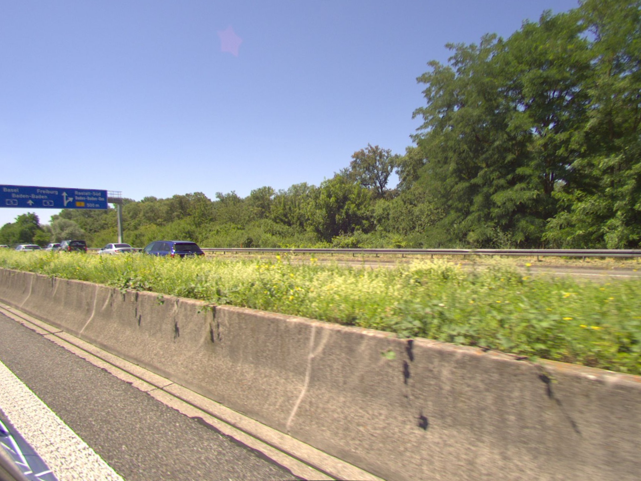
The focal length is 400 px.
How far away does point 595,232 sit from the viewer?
1935cm

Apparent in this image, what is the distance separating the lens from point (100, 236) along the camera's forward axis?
78.6 metres

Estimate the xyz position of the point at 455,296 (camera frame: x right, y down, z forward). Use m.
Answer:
(1.16, 0.47, 3.42)

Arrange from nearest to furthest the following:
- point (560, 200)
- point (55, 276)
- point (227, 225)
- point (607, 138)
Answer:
point (55, 276)
point (607, 138)
point (560, 200)
point (227, 225)

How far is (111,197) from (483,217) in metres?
54.3

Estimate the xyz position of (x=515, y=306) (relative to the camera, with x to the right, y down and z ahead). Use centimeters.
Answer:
(150, 49, 305)

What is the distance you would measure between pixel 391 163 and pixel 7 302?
66757 mm

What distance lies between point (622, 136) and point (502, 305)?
83.2ft

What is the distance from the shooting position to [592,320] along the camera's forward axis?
2.29 m

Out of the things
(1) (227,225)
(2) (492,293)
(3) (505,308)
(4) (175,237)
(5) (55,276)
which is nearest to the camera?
(3) (505,308)

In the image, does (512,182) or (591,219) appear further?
(512,182)

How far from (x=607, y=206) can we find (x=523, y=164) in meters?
4.99

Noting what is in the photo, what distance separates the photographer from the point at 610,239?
18.1m

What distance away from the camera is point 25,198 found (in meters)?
51.2

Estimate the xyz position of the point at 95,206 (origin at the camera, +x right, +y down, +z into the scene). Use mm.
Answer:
(-31560, -4632, 56819)

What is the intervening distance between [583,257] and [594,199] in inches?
145

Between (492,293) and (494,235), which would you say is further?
(494,235)

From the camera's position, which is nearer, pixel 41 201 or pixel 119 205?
pixel 41 201

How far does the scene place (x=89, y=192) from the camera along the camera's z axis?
2215 inches

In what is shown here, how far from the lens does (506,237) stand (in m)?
23.2

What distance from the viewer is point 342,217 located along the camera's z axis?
33.9m

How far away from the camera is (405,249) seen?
27966 millimetres

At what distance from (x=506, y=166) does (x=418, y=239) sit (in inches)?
275
